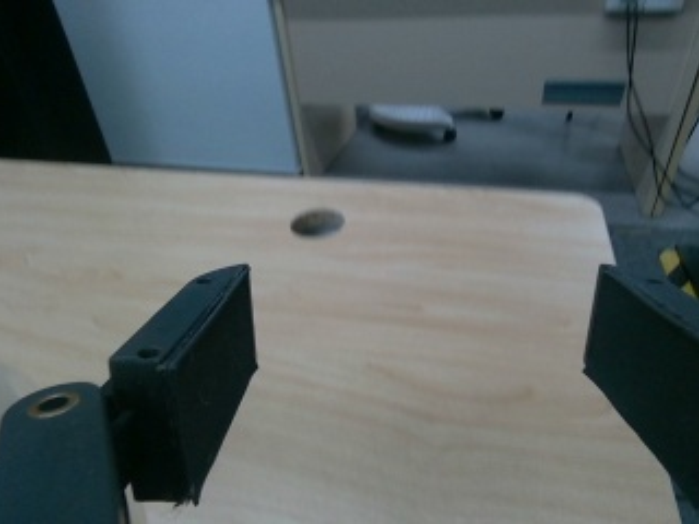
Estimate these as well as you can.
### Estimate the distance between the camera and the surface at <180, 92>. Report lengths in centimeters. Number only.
167.6

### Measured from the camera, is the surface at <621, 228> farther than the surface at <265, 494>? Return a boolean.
true

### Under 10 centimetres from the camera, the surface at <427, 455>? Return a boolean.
false

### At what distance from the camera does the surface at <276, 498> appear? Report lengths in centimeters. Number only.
23.3

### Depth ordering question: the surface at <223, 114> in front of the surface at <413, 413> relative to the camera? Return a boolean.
false

